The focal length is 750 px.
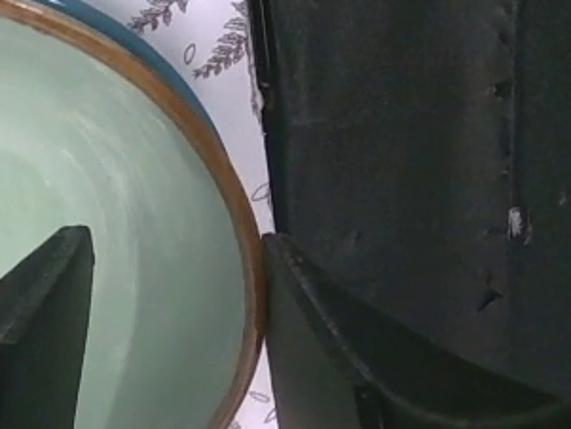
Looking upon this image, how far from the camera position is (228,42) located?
18.1 centimetres

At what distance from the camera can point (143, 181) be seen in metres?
0.156

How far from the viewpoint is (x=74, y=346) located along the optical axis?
0.412 feet

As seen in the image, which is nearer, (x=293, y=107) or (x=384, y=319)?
(x=384, y=319)

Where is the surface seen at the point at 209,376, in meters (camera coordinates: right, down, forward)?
(-0.015, 0.032, 0.149)

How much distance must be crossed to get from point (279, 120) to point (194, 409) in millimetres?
79

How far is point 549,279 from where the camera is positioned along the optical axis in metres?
0.234

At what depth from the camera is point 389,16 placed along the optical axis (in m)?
0.187

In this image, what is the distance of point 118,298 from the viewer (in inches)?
6.62

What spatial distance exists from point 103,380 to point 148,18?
0.279 feet

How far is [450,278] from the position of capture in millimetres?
227

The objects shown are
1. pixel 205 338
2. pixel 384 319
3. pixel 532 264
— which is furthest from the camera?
pixel 532 264

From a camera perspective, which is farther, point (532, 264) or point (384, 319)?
point (532, 264)

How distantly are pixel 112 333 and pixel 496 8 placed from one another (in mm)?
123

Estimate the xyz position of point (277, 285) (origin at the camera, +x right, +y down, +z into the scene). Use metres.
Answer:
(-0.002, 0.011, 0.123)

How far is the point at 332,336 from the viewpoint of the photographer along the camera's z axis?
93 millimetres

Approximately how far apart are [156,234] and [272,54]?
57mm

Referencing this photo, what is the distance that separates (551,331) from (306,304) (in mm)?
159

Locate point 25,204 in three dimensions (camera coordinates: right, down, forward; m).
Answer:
(-0.061, -0.002, 0.170)

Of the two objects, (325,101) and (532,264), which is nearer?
(325,101)

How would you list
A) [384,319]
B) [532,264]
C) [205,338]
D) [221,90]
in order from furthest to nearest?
[532,264] > [221,90] > [205,338] > [384,319]

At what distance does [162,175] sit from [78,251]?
0.097 ft

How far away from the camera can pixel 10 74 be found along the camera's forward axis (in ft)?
0.475
